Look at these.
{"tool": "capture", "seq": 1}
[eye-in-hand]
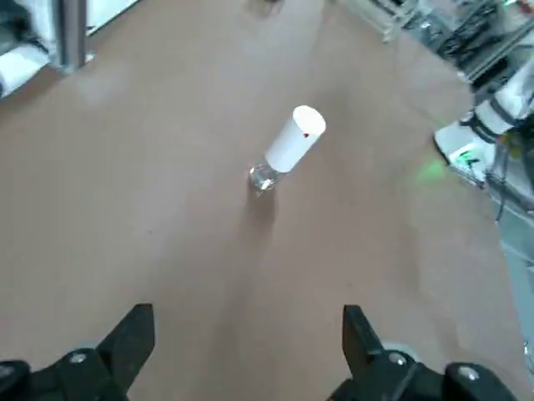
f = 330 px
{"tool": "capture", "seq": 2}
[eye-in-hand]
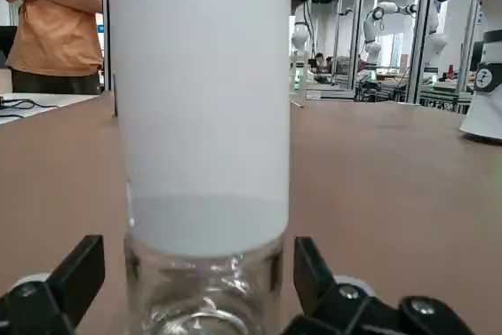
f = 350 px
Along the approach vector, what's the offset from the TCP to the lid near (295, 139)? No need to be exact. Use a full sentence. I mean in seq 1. The approach-axis offset between the TCP and the lid near (295, 139) is 39 centimetres.
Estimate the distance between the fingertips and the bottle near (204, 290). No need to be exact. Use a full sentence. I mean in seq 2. Measured at the fingertips, my distance to the bottle near (204, 290) is 4 centimetres.
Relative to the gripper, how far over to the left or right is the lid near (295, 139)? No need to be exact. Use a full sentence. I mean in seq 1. To be in line with the lid near (295, 139), the fingertips should slide 5 centimetres right.
